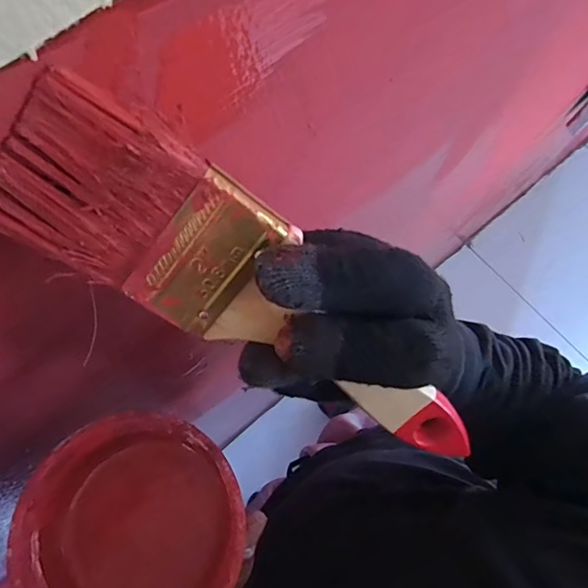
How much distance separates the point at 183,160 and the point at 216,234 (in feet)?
0.07

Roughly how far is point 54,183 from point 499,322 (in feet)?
5.10

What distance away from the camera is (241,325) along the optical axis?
0.481 ft

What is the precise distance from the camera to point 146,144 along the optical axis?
116mm

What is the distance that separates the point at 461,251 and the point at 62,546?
1480mm

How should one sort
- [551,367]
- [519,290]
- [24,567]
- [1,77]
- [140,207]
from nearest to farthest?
[1,77]
[140,207]
[24,567]
[551,367]
[519,290]

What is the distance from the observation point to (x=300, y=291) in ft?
0.42

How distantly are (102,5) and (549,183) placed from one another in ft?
5.44

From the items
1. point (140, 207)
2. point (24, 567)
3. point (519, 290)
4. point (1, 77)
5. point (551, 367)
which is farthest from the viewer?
point (519, 290)

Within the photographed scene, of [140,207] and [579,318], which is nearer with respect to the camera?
[140,207]

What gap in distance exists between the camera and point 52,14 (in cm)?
9.5

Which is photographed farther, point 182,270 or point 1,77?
point 182,270

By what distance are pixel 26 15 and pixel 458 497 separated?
0.36 m

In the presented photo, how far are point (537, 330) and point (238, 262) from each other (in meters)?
1.52

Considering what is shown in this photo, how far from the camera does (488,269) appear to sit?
1.48 metres

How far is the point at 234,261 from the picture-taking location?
135 mm

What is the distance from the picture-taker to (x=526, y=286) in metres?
1.48

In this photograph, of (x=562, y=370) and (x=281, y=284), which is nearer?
(x=281, y=284)

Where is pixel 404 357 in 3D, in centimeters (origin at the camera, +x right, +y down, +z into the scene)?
(3.4, 1.9, 14.0)

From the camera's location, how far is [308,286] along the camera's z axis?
127 millimetres

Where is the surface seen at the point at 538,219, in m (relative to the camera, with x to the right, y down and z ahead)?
(0.795, -0.245, 1.502)

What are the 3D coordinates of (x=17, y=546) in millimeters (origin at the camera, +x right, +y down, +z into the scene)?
(-108, 99, 175)

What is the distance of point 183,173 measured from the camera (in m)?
0.12
